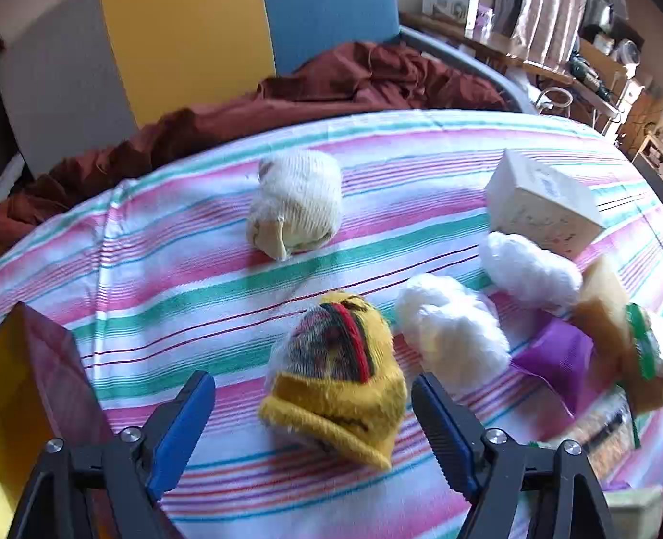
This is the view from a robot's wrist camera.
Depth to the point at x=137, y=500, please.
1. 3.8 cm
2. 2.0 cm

1

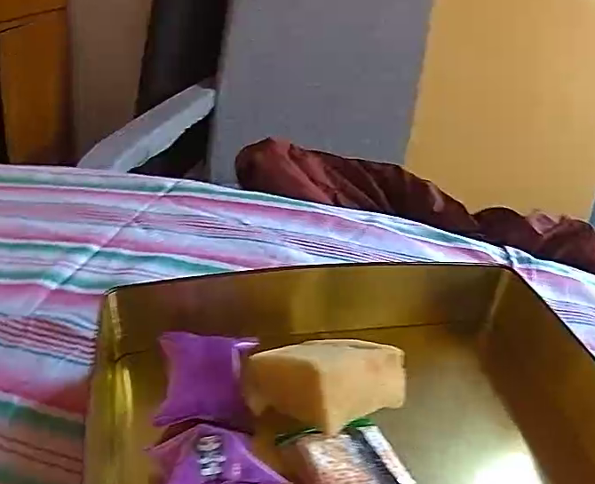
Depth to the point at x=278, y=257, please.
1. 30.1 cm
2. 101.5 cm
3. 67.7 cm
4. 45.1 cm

4

